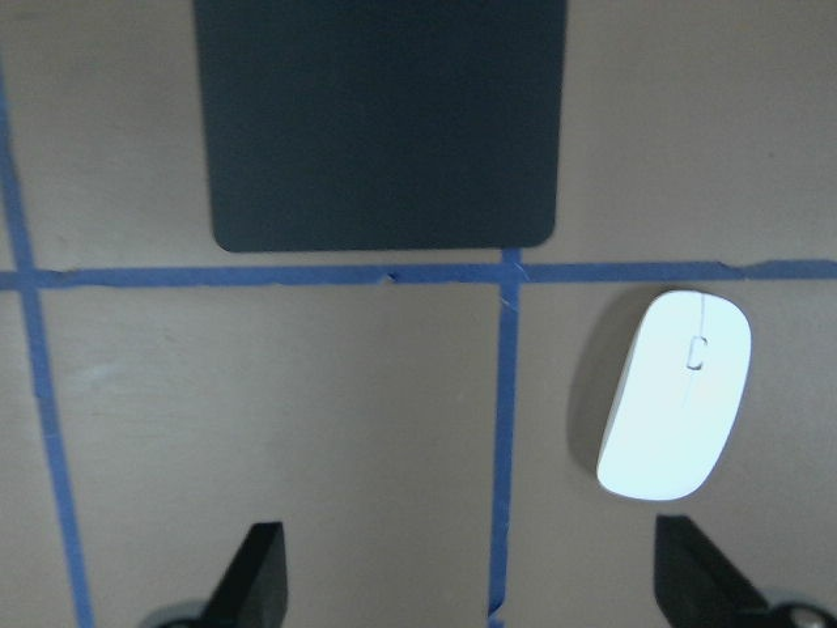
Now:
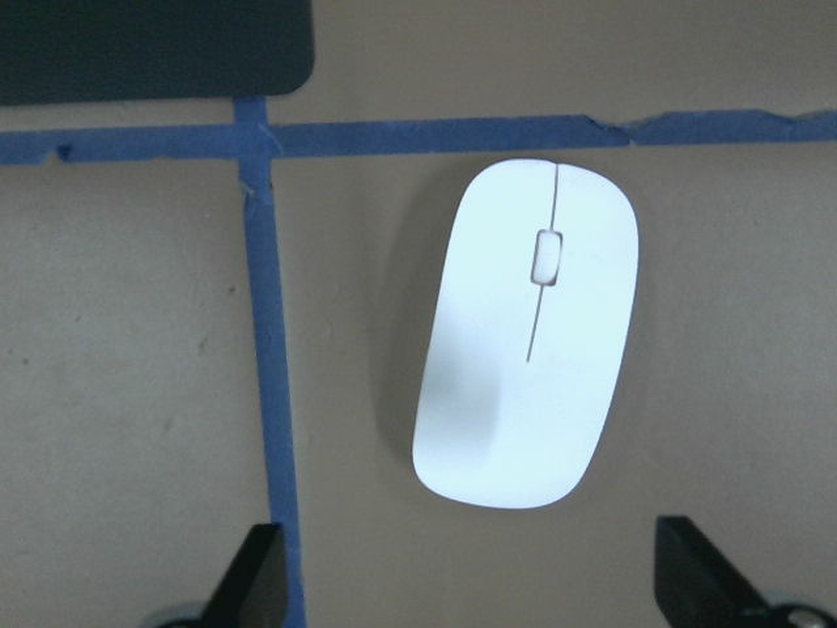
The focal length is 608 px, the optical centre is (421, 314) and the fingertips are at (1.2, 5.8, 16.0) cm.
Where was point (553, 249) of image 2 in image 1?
[701, 348]
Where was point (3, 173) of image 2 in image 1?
[354, 289]
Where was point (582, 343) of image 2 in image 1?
[714, 403]
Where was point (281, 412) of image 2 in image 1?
[507, 437]
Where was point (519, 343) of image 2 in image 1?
[676, 403]
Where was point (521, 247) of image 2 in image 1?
[681, 347]
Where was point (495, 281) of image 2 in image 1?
[664, 366]
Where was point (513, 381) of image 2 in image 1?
[670, 424]
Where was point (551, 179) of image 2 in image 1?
[699, 304]
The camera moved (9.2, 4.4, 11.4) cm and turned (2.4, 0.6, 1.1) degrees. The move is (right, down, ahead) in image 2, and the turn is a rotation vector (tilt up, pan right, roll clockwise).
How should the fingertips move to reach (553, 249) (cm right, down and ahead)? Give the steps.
Same point in image 1: (701, 348)
Lens distortion: small
Without the rotation = (701, 348) rotated by (-2.4, -0.6, -1.1) degrees = (695, 368)
Parallax in x = 695 - 553 = 142 px
Pixels from centre = 695 - 421 = 274 px
Depth = (focal length · move right - pixels from centre · move ahead) / parallax = (608 · 9.2 - 274 · 11.4) / 142 = (5593.6 - 3123.6) / 142 = 2470 / 142 = 17.4 cm
Right of the camera = (x - centre x) · depth / focal length = (553 - 421) · 17.4 / 608 = 3.8 cm
Down from the camera = (y - centre y) · depth / focal length = (249 - 314) · 17.4 / 608 = -1.9 cm
Offset = (right, down, depth) - fingertips = (3.8, -1.9, 17.4) - (1.2, 5.8, 16.0) = (2.6, -7.7, 1.4) cm
If I closed now, would that point be between the fingertips? no
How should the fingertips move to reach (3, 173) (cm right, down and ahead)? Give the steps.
Same point in image 1: (354, 289)
Lens distortion: small
Without the rotation = (354, 289) rotated by (-2.4, -0.6, -1.1) degrees = (347, 316)
Parallax in x = 347 - 3 = 344 px
Pixels from centre = 347 - 421 = -74 px
Depth = (focal length · move right - pixels from centre · move ahead) / parallax = (608 · 9.2 - (-74) · 11.4) / 344 = (5593.6 - (-843.6)) / 344 = 6437.2 / 344 = 18.7 cm
Right of the camera = (x - centre x) · depth / focal length = (3 - 421) · 18.7 / 608 = -12.9 cm
Down from the camera = (y - centre y) · depth / focal length = (173 - 314) · 18.7 / 608 = -4.3 cm
Offset = (right, down, depth) - fingertips = (-12.9, -4.3, 18.7) - (1.2, 5.8, 16.0) = (-14.1, -10.1, 2.7) cm
If I closed now, would that point be between the fingertips? no
